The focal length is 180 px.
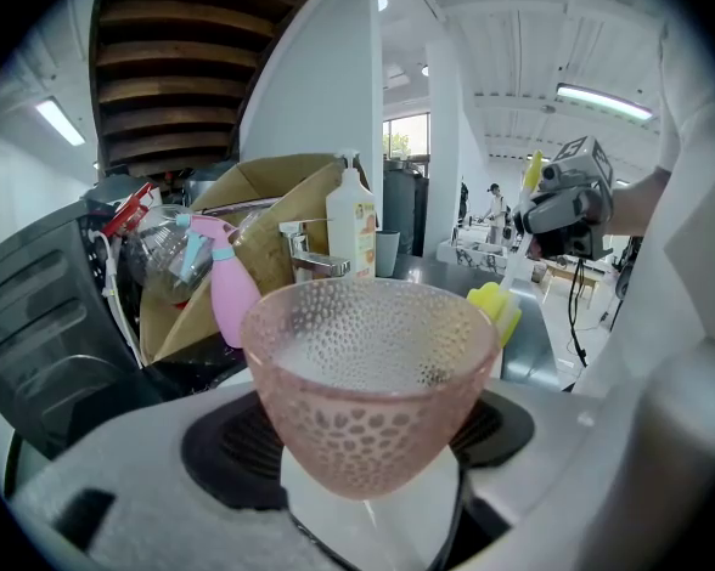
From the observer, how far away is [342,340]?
0.104 metres

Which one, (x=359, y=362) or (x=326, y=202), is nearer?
(x=359, y=362)

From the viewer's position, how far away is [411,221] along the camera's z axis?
1.413 meters

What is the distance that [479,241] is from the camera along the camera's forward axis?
1.378 metres

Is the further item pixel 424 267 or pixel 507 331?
pixel 424 267

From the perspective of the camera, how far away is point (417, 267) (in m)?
0.586

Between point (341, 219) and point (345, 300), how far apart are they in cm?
27.4

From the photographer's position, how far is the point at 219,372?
211mm

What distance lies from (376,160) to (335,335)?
0.968 m

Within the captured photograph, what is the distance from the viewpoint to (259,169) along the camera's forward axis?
1.825ft

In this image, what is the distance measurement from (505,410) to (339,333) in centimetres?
8.5

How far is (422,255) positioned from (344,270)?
158.5 centimetres

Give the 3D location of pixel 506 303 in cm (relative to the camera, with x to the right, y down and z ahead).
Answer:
(14.8, 1.7, 15.3)

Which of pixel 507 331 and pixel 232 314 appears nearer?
pixel 507 331

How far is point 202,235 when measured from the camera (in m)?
0.192

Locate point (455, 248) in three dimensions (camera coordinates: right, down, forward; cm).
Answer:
(64.2, -24.5, 111.2)

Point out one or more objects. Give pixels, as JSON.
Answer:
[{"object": "cup", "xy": [371, 380]}]

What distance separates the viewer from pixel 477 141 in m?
3.093
